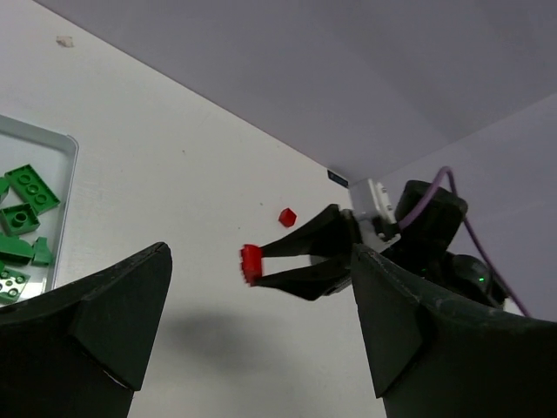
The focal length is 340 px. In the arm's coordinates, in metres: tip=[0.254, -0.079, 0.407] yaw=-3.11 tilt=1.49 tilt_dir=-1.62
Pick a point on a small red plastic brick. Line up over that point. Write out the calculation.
Small red plastic brick: pixel (250, 254)
Spot straight below the gripper: (28, 359)
Error right in the image ≈ 0.136 m
Error up in the image ≈ 0.102 m
Image right, in the arm's axes = (cos(yaw), sin(yaw)) = (cos(-3.11), sin(-3.11)) = (-1.000, -0.032)
Image up, in the arm's axes = (-sin(yaw), cos(yaw)) = (0.032, -1.000)
Move = error right × image right + error up × image up = 0.136 × (-1.000, -0.032) + 0.102 × (0.032, -1.000) = (-0.133, -0.106) m
New position = tip + move = (0.254, -0.079) + (-0.133, -0.106) = (0.121, -0.185) m
Distance to move = √((-0.133)² + (-0.106)²) = 0.170 m
Already lined up (within 0.02 m)? 0.170 ≥ 0.02, so no
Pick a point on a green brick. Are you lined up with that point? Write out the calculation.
Green brick: pixel (23, 178)
Spot straight below the gripper: (28, 359)
Error right in the image ≈ -0.082 m
Error up in the image ≈ 0.210 m
Image right, in the arm's axes = (cos(yaw), sin(yaw)) = (cos(-3.11), sin(-3.11)) = (-1.000, -0.032)
Image up, in the arm's axes = (-sin(yaw), cos(yaw)) = (0.032, -1.000)
Move = error right × image right + error up × image up = -0.082 × (-1.000, -0.032) + 0.210 × (0.032, -1.000) = (0.089, -0.207) m
New position = tip + move = (0.254, -0.079) + (0.089, -0.207) = (0.343, -0.286) m
Distance to move = √(0.089² + (-0.207)²) = 0.225 m
Lined up (within 0.02 m)? 0.225 ≥ 0.02, so no
